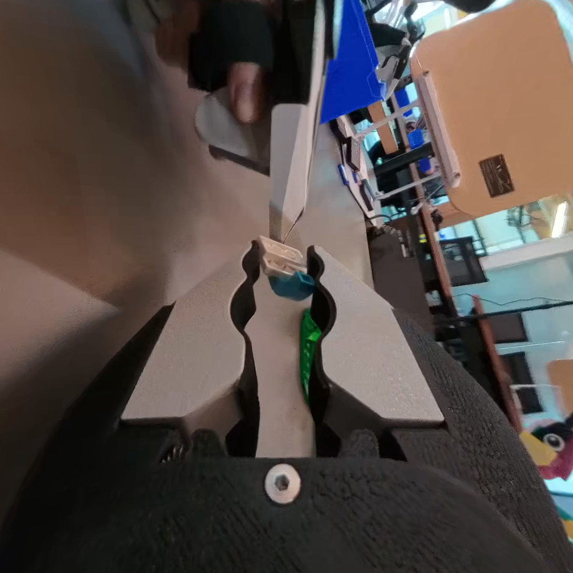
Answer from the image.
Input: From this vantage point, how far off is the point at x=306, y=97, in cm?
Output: 12.0 cm
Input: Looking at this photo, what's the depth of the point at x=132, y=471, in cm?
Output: 5.7 cm
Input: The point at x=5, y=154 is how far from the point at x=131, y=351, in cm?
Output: 8.7 cm
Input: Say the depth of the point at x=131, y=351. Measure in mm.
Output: 80 mm
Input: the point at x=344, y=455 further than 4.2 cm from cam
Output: yes
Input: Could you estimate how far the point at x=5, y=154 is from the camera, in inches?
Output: 4.0 in
